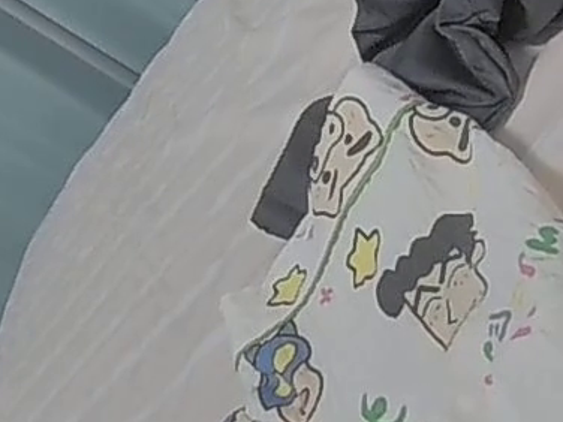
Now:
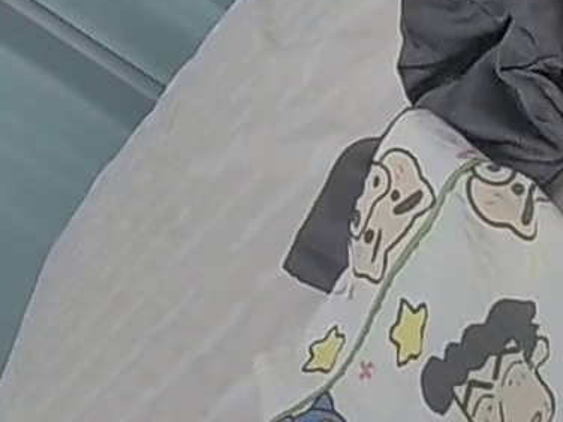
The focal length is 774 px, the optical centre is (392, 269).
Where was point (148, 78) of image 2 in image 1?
[120, 65]
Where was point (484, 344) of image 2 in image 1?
[430, 254]
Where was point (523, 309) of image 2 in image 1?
[462, 220]
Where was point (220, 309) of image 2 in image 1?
[196, 270]
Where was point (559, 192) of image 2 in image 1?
[494, 127]
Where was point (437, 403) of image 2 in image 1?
[391, 308]
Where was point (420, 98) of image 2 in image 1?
[371, 57]
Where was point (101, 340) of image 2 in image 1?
[83, 315]
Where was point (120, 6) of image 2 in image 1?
out of view
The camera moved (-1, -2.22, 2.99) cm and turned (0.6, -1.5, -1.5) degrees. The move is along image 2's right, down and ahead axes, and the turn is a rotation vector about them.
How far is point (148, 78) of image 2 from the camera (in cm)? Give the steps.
Match in image 1: (120, 65)
Lens distortion: too large to triangulate
Depth ≈ 151.6 cm
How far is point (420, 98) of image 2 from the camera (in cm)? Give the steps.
Match in image 1: (371, 57)
Lens distortion: small
With the camera's turn undone = (371, 57) rotated by (-0.6, 1.5, 1.5) degrees = (397, 66)
Disparity in y = 66 - 98 = -32 px
Pixels from centre = 66 - 269 = -203 px
Depth = (focal length * move down - pixels from centre * move ahead) / disparity = (774 * (-2.22) - (-203) * 2.99) / (-32) = (-1718.28 - (-606.97)) / (-32) = -1111.31 / (-32) = 34.7 cm
